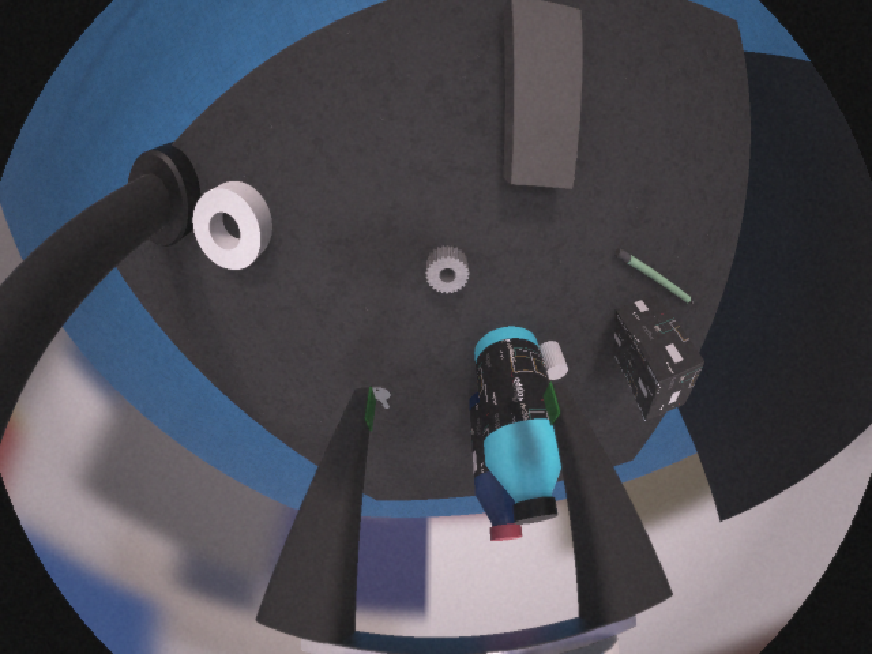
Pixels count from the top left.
Q: How far is the block @ (542, 93) laterally from where the fingertips are, in centimeters?
A: right 4.6 centimeters
Q: Nearer to the end effector: the box @ (656, 356) or the point at (218, 180)?
A: the box @ (656, 356)
Q: Distance of the pen @ (651, 273) from the gripper fingertips, in centimeters?
A: 20.6 centimeters
Q: Lateral shift needed to align the end effector with the bottle @ (518, 421), in centimeters?
A: right 4.4 centimeters
Q: The cap @ (553, 360) is to the right of the end effector, true?
A: yes
